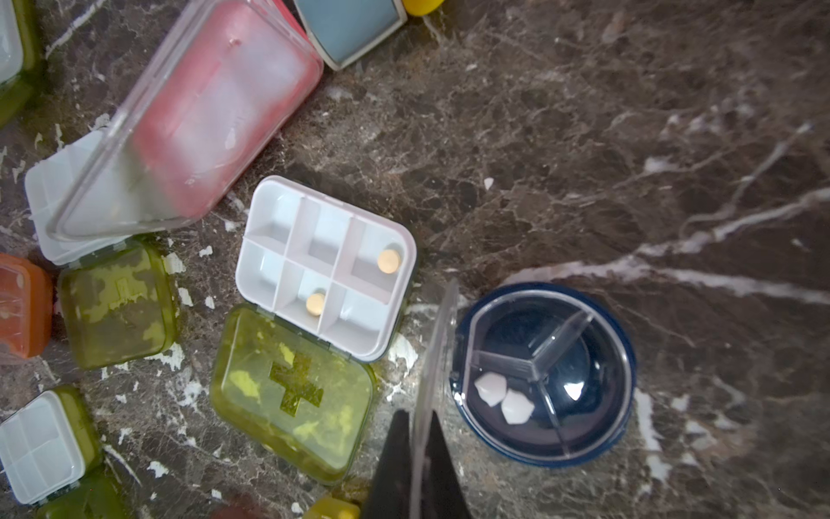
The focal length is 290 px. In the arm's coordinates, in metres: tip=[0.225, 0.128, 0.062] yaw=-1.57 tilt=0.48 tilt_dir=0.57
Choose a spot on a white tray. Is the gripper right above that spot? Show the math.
White tray: pixel (315, 242)
Where the gripper would land: (441, 362)
Offset right in the picture ≈ -0.064 m
Offset up in the picture ≈ 0.056 m
Picture right, in the arm's axes = (cos(yaw), sin(yaw)) = (cos(-1.57), sin(-1.57)) = (0.001, -1.000)
Picture up, in the arm's axes = (-sin(yaw), cos(yaw)) = (1.000, 0.001)
Move = offset right · picture right + offset up · picture up = -0.064 · (0.001, -1.000) + 0.056 · (1.000, 0.001) = (0.056, 0.064) m
New position = tip + move = (0.225, 0.128) + (0.056, 0.064) = (0.281, 0.192) m
Distance to move = √(0.056² + 0.064²) = 0.085 m
Lined up (within 0.02 m)? 0.085 ≥ 0.02, so no
